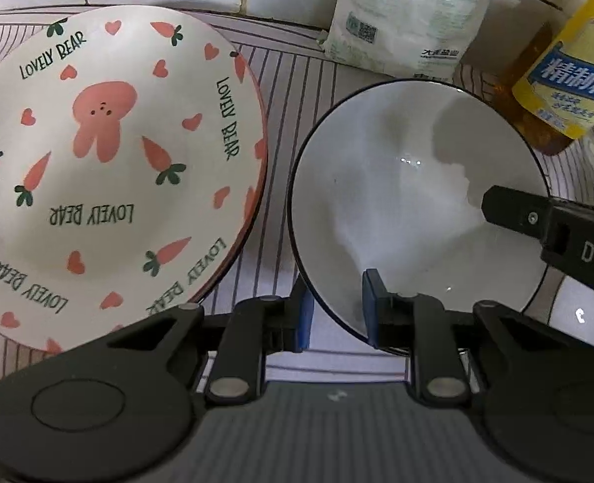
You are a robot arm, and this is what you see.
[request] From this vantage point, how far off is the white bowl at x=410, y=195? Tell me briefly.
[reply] Relative to the camera, the white bowl at x=410, y=195 sits at a depth of 6.4 inches.
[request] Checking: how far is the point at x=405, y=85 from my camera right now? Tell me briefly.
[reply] The point at x=405, y=85 lies at roughly 5.9 inches from the camera.
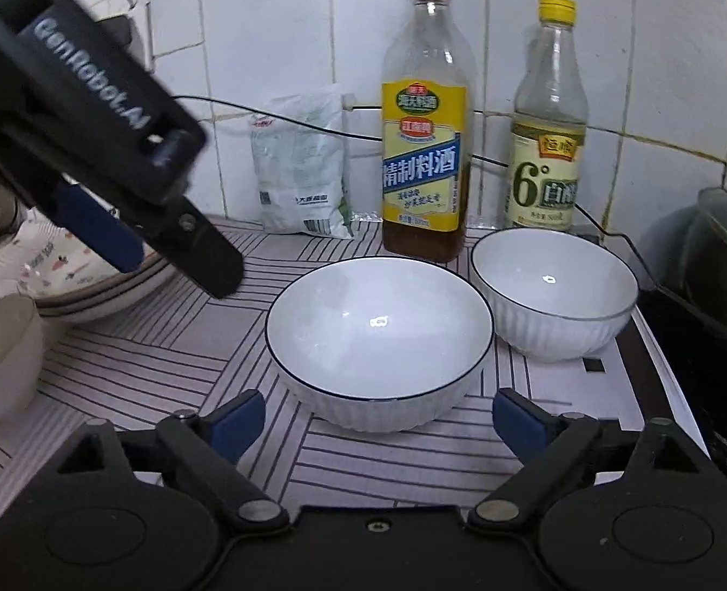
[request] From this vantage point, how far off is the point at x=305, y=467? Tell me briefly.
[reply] Relative to the camera, the point at x=305, y=467 sits at a depth of 7.9 inches.
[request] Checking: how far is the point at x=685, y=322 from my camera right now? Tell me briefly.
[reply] The point at x=685, y=322 lies at roughly 10.4 inches from the camera.
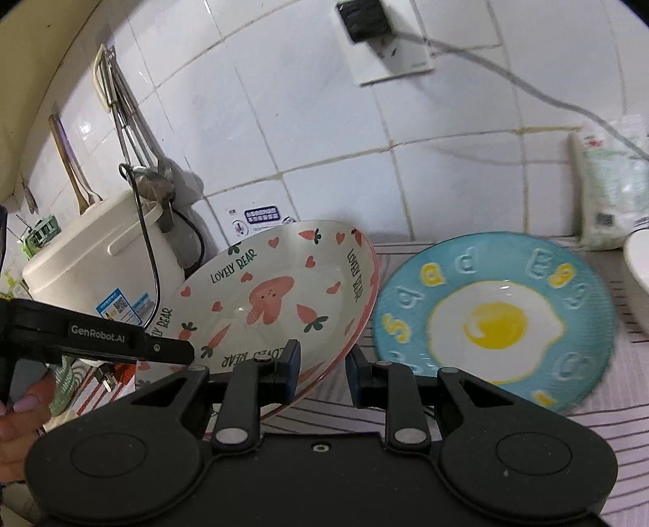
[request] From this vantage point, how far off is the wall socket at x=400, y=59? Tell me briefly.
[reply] Relative to the camera, the wall socket at x=400, y=59 sits at a depth of 9.4 inches.
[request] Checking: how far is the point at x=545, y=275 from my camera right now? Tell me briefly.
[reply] The point at x=545, y=275 lies at roughly 8.5 inches from the camera.
